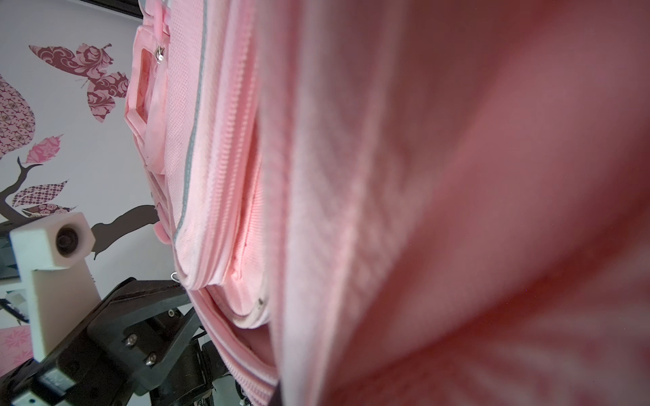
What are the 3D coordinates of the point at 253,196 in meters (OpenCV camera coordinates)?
(-0.028, 0.000, 0.098)

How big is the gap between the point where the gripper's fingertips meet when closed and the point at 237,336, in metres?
0.050

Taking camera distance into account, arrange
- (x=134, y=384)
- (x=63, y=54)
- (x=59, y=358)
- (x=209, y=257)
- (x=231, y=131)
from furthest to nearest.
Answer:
(x=63, y=54), (x=134, y=384), (x=59, y=358), (x=209, y=257), (x=231, y=131)

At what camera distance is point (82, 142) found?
0.548 m

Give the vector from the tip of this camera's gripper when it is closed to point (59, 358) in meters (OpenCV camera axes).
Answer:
(-0.158, 0.040, 0.043)

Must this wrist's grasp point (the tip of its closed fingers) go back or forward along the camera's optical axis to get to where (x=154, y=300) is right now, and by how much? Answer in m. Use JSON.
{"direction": "forward", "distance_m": 0.076}

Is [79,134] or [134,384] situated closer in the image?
[134,384]

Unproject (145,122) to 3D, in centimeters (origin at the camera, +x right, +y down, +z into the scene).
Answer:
(-17.3, -7.0, 22.8)

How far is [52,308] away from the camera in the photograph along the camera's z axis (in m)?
0.157

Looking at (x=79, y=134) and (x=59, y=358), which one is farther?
(x=79, y=134)

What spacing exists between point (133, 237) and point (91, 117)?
0.297m

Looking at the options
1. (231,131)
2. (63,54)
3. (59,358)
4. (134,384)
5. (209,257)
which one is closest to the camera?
(231,131)

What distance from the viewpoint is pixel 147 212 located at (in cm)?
63.5

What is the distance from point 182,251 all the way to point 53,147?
2.201 ft

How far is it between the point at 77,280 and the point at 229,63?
212 mm

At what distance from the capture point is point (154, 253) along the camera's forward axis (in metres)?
0.643

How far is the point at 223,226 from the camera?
100mm

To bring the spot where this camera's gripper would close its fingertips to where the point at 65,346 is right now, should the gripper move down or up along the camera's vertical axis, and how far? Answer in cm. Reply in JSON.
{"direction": "down", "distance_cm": 3.8}

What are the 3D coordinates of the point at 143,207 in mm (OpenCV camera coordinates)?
(-484, 26, 628)

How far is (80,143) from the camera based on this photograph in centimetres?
54.6

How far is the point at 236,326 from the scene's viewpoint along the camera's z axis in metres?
0.119

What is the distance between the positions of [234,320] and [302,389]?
7.3 cm

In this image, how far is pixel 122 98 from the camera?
60.1 cm

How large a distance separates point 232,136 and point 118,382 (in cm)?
20.5

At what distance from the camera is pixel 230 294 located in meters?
0.116

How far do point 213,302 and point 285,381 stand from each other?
83mm
